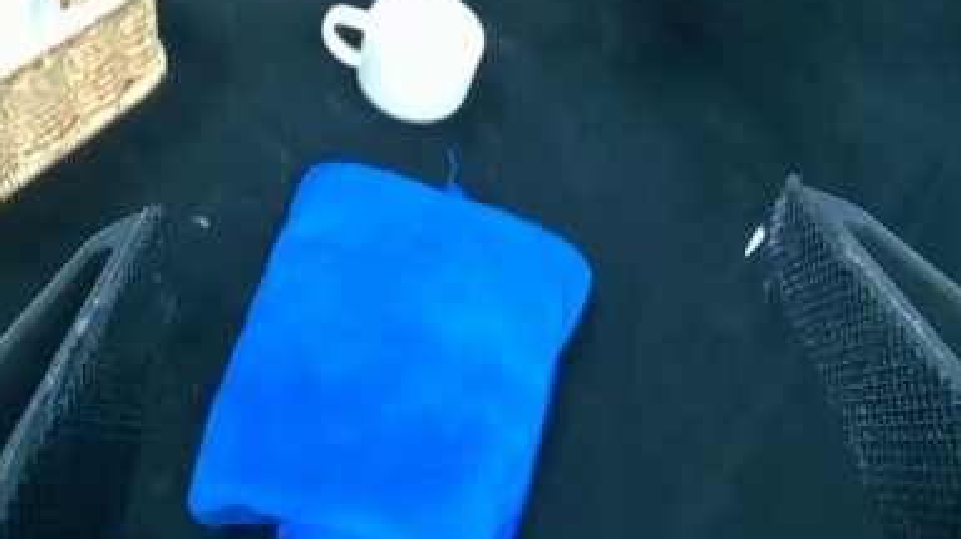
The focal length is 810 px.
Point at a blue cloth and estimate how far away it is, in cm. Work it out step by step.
Location: (400, 377)
Endpoints: (245, 331), (543, 420)
Apparent size = √((543 - 245)² + (420 - 331)²) = 311 px
Actual size ≈ 11.4 cm
Distance from the camera = focal length · actual size / apparent size = 810 · 11.4 / 311 = 29.7 cm
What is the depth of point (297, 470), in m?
0.258
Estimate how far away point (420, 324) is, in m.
0.302
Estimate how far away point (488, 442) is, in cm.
27.8
